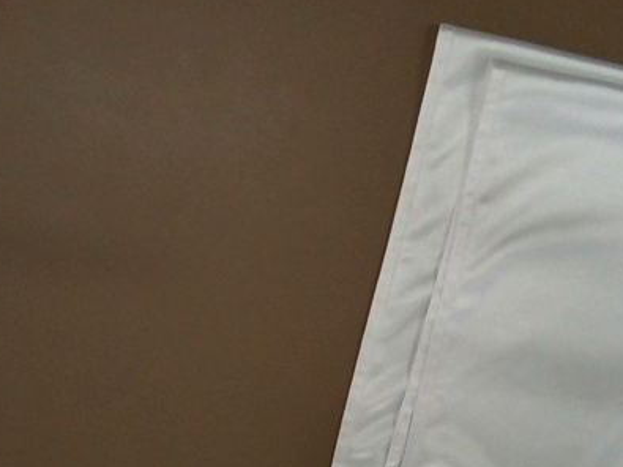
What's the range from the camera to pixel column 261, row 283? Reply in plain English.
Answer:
Seen from the camera, pixel column 261, row 283 lies at a depth of 47.1 cm.
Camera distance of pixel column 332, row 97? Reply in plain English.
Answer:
Along the camera's viewing axis, pixel column 332, row 97 is 45.3 cm out.
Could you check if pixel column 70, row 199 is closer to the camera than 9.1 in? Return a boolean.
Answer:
False
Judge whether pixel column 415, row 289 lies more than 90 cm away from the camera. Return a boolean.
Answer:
False
